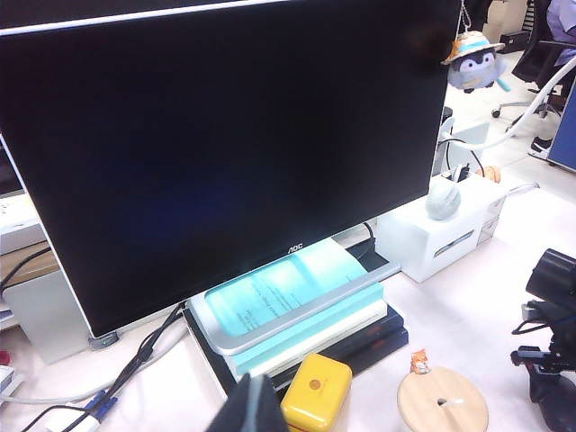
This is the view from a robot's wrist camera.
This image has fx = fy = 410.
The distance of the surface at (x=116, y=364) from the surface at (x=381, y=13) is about 0.62 m.
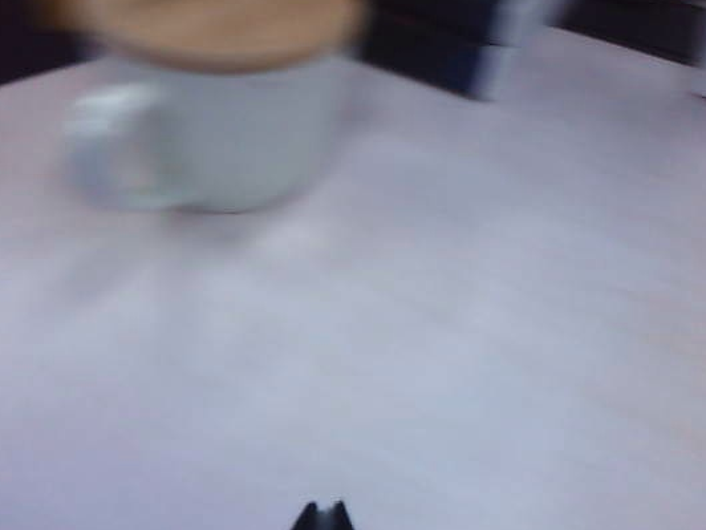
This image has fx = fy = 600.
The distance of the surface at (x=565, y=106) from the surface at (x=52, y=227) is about 0.27 m.
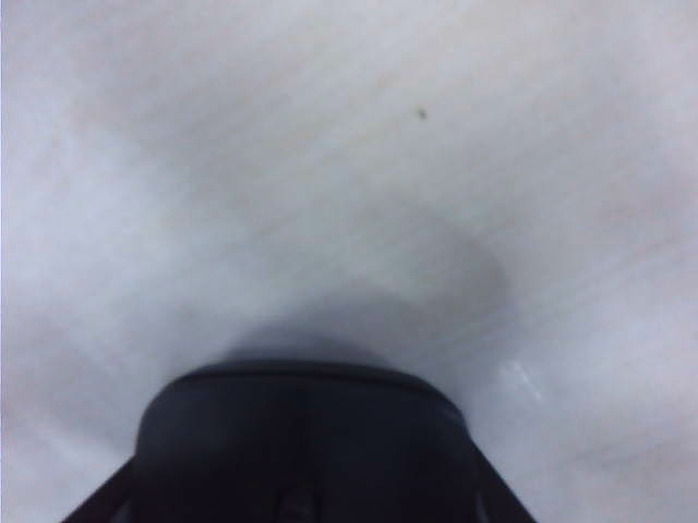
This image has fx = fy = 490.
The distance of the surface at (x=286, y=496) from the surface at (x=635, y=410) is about 0.07 m.
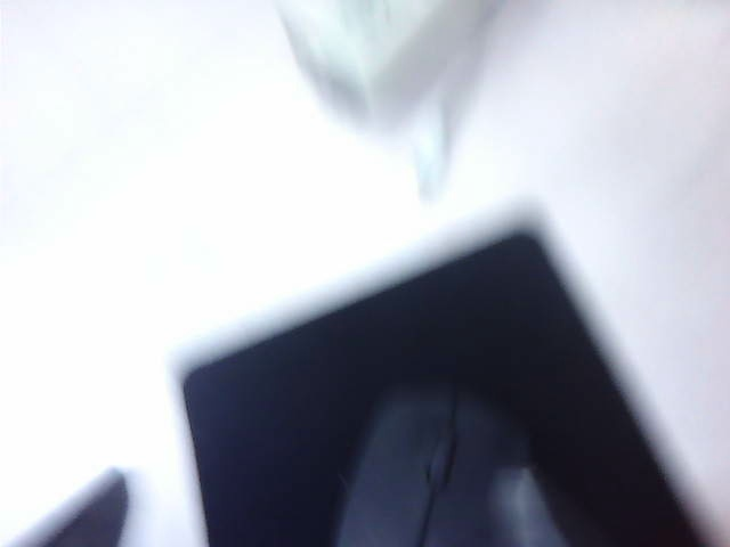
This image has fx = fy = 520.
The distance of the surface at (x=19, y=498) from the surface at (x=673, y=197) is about 0.34 m.
